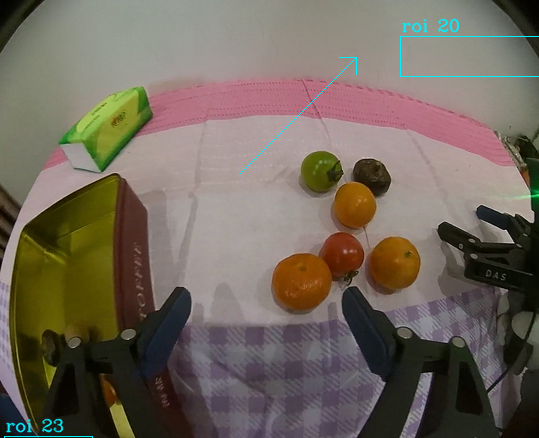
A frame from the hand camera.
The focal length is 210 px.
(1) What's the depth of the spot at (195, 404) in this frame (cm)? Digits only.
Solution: 10.0
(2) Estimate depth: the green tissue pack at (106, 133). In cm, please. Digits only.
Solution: 21.0
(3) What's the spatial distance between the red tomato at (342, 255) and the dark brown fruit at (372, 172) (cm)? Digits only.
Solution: 9.6
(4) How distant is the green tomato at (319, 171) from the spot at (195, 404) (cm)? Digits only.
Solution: 20.5
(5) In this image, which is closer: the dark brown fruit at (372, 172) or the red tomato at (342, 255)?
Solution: red tomato
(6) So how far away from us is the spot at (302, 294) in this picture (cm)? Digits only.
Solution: 12.1
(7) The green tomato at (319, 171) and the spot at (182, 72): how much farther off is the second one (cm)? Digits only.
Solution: 14.0
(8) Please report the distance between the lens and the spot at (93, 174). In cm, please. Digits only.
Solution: 22.4
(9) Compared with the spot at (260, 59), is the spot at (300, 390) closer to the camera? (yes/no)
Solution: yes
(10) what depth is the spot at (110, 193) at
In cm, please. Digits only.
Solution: 16.0
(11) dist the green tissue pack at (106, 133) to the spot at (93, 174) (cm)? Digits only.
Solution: 6.1
